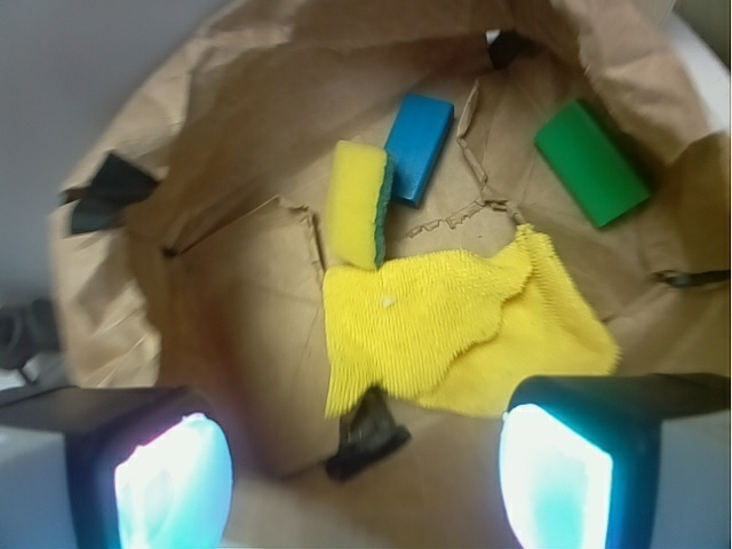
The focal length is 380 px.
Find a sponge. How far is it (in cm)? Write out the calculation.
Location: (360, 205)
Endpoints: (350, 266), (363, 144)
Apparent size = √((363 - 350)² + (266 - 144)²) = 123 px
Actual size ≈ 6.3 cm
Distance from the camera = focal length · actual size / apparent size = 380 · 6.3 / 123 = 19.5 cm
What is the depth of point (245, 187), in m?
0.240
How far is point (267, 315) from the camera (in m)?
0.232
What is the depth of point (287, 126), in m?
0.222
